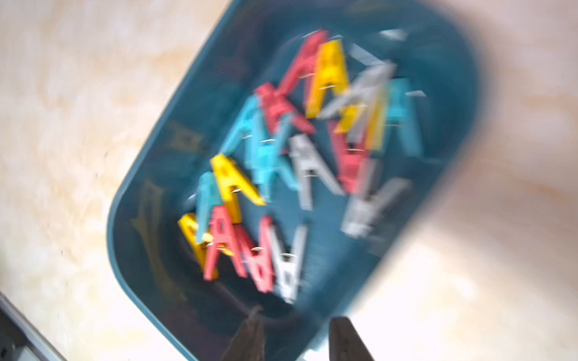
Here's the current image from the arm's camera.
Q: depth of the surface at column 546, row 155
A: ~19.2 centimeters
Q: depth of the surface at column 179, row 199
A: ~23.8 centimeters
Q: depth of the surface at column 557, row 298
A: ~18.2 centimeters
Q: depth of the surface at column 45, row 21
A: ~30.8 centimeters
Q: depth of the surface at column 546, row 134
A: ~19.3 centimeters
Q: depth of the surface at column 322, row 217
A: ~21.9 centimeters
